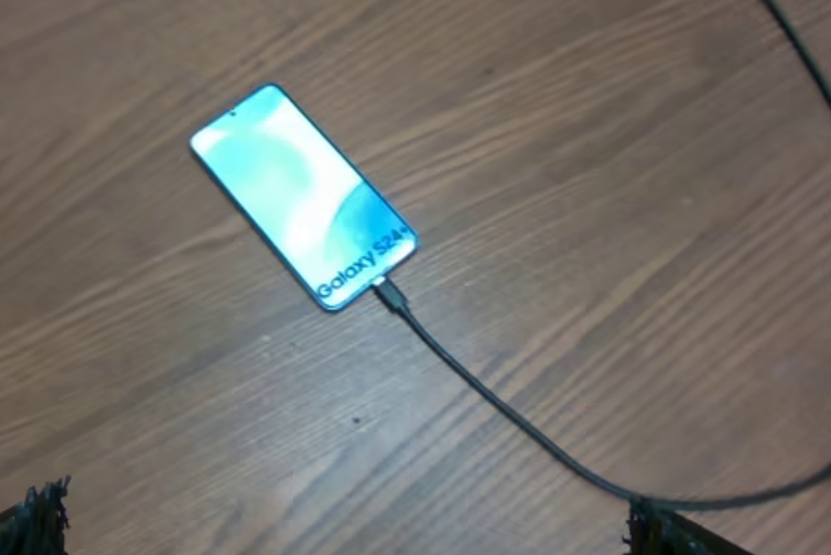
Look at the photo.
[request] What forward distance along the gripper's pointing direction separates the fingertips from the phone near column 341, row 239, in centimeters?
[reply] 28.8 centimeters.
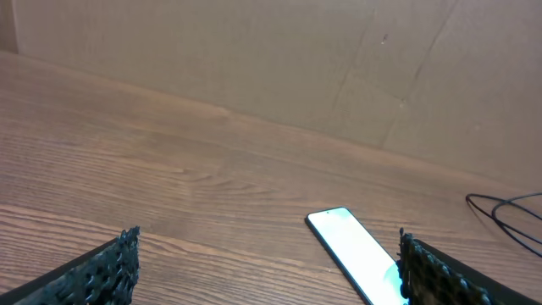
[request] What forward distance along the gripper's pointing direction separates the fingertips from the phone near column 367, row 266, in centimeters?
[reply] 16.0 centimeters.
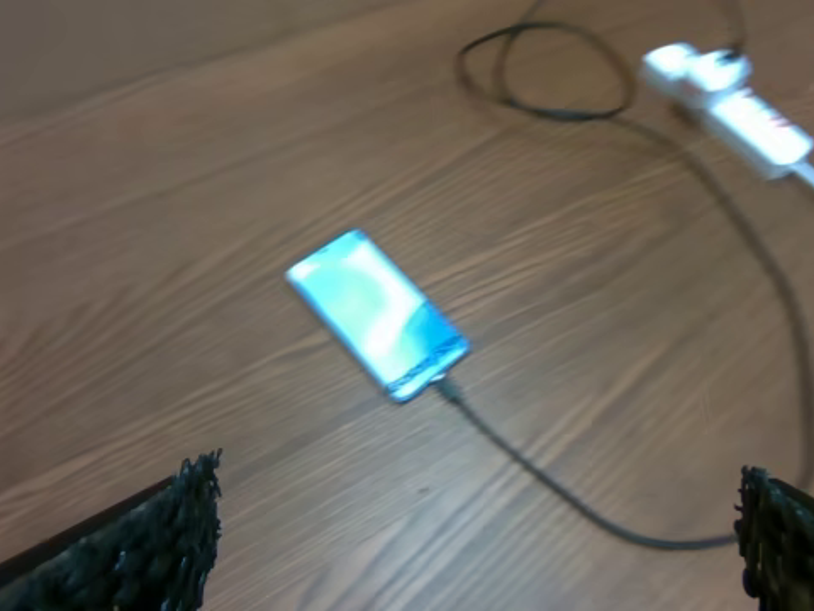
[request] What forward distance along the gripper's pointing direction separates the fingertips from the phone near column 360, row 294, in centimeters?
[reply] 35.0 centimeters.
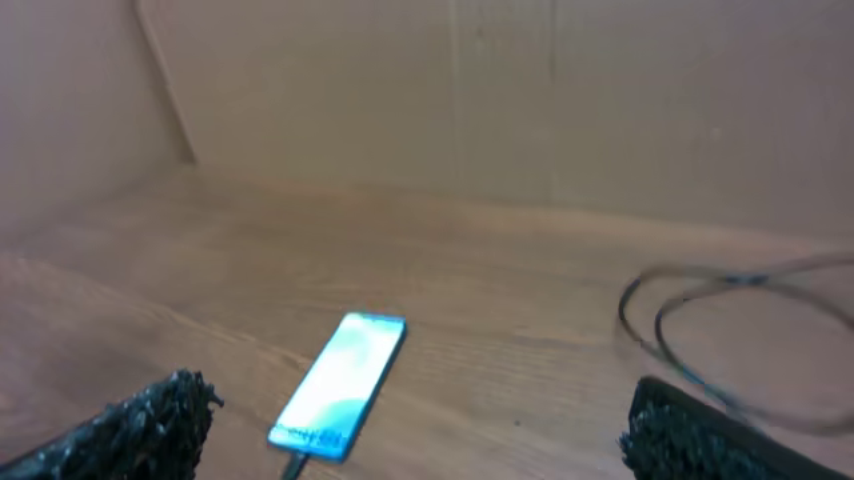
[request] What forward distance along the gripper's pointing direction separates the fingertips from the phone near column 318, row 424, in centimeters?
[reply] 19.5 centimeters.
